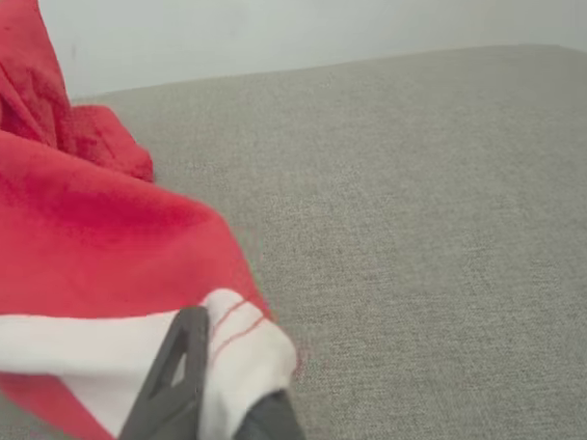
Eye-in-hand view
1. What depth does the camera see the spot at x=44, y=109 at in cm? Answer in JSON.
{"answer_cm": 24.0}
2. What depth does the camera see the spot at x=423, y=385 at in cm? Answer in JSON.
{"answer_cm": 19.3}
3. What depth does the camera see the spot at x=449, y=152 at in cm? Answer in JSON.
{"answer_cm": 32.0}
4. What depth does the camera see the spot at x=565, y=413 at in cm? Answer in JSON.
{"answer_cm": 18.5}
5. What depth does the camera see the spot at x=394, y=204 at in cm? Answer in JSON.
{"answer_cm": 27.8}
6. What depth does the camera see the spot at x=363, y=65 at in cm? Answer in JSON.
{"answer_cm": 46.6}
7. In this picture, how far from the camera is the spot at x=483, y=129 in cm? Answer in JSON.
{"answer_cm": 34.4}
